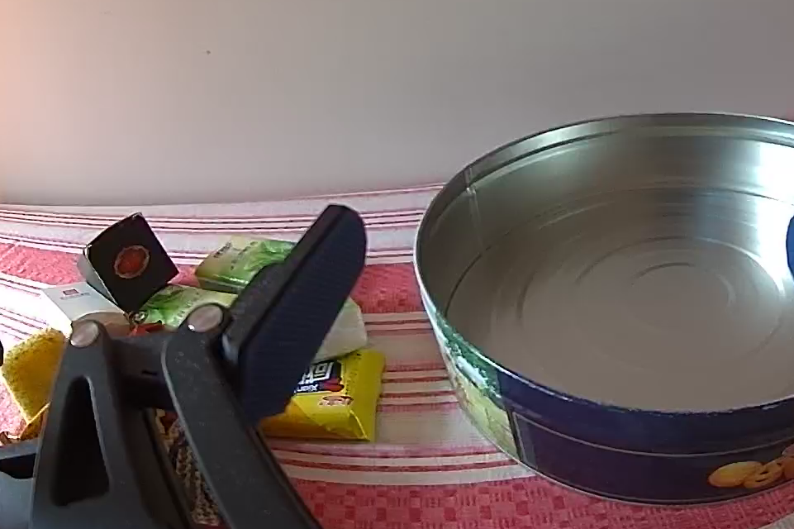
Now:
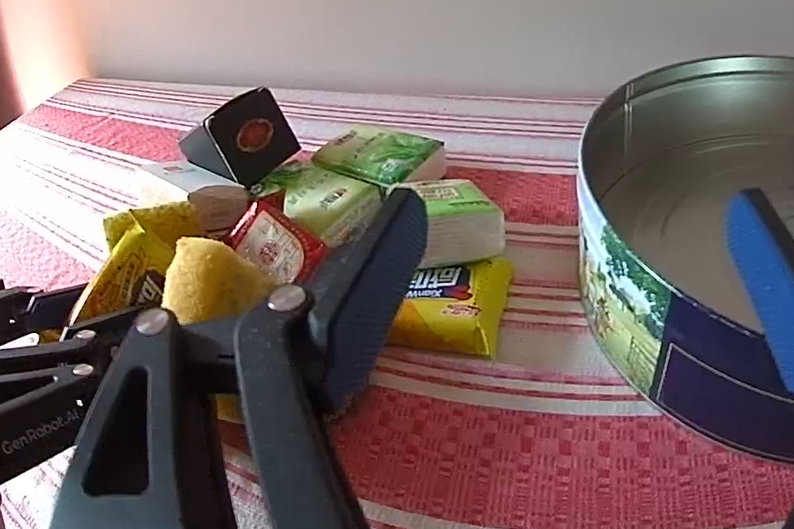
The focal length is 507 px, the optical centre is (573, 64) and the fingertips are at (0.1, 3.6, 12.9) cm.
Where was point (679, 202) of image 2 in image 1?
[533, 275]
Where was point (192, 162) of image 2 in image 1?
[89, 284]
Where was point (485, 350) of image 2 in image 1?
[363, 434]
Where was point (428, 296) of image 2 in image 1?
[306, 391]
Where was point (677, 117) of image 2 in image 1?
[521, 193]
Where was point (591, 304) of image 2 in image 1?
[454, 382]
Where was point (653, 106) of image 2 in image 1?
[495, 186]
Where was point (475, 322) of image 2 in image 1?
[349, 410]
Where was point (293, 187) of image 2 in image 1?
[172, 309]
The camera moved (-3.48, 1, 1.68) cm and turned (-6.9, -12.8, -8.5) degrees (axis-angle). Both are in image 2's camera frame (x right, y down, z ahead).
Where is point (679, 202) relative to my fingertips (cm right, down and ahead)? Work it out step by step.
In image 1: (533, 275)
Lens distortion: too large to triangulate
Estimated depth ~ 28.4 cm
Right of the camera ~ 6.2 cm
Down from the camera ~ 8.1 cm
From the fingertips = (right, down, depth) - fingertips = (6.2, 8.1, 28.4) - (0.1, 3.6, 12.9) = (6.1, 4.5, 15.5) cm
Between the fingers? no
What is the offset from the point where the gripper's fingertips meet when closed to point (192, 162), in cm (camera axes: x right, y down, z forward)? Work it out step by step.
In image 1: (89, 284)
Lens distortion: too large to triangulate
Estimated depth ~ 24.4 cm
Right of the camera ~ -23.6 cm
Down from the camera ~ 6.0 cm
From the fingertips = (right, down, depth) - fingertips = (-23.6, 6.0, 24.4) - (0.1, 3.6, 12.9) = (-23.7, 2.4, 11.5) cm
Between the fingers? no
